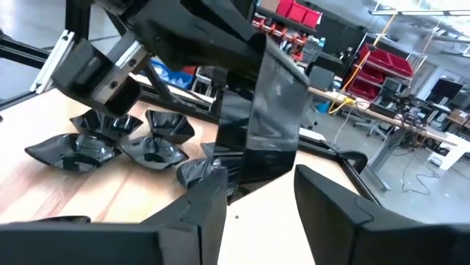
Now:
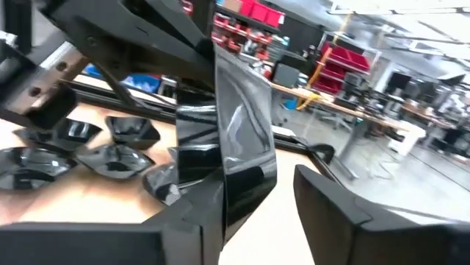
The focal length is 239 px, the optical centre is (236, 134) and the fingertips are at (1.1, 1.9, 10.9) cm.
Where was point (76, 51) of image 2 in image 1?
[144, 49]
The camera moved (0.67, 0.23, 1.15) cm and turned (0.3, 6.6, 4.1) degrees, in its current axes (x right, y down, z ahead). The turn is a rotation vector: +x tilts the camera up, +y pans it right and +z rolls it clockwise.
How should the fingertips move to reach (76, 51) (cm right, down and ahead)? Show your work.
Match in image 1: (144, 49)
Lens distortion: small, but the parallax is too slight for a reliable depth
Depth by eye ≈ 14.0 cm
Right of the camera = (x - centre x) × depth / focal length = (76 - 236) × 14.0 / 239 = -9.4 cm
Down from the camera = (y - centre y) × depth / focal length = (51 - 134) × 14.0 / 239 = -4.9 cm
From the fingertips = (right, down, depth) - fingertips = (-9.4, -4.9, 14.0) - (1.1, 1.9, 10.9) = (-10.5, -6.8, 3.1) cm
Would closing now pinch that exact spot? no
